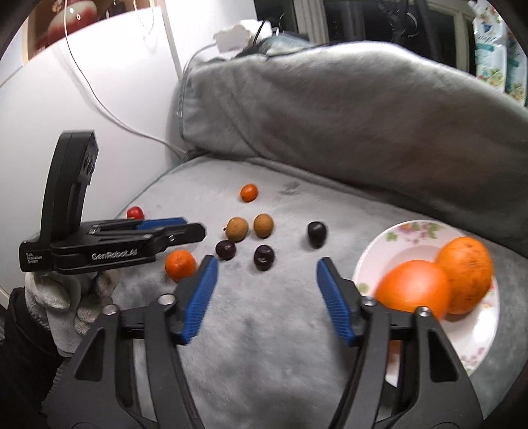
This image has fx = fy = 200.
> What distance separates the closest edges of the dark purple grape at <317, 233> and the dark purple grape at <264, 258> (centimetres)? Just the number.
4.1
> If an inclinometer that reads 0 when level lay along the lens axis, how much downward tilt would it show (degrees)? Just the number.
44
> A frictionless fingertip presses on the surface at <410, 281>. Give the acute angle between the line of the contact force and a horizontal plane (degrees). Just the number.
73
